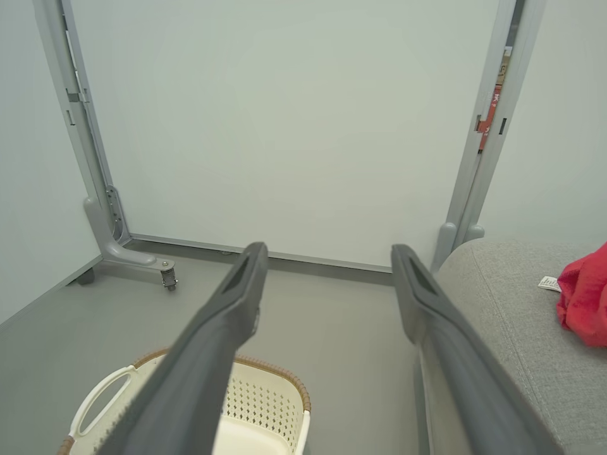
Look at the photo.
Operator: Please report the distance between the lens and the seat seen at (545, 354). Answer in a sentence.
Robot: Its depth is about 291mm.
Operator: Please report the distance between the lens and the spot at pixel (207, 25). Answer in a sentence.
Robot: Its depth is about 685mm.
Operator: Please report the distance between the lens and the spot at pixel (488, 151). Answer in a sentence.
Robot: Its depth is about 683mm.
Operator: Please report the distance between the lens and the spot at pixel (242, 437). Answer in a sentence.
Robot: Its depth is about 532mm.
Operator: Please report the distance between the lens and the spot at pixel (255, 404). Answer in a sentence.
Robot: Its depth is about 527mm.
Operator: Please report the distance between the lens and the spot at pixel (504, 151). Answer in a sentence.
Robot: Its depth is about 672mm.
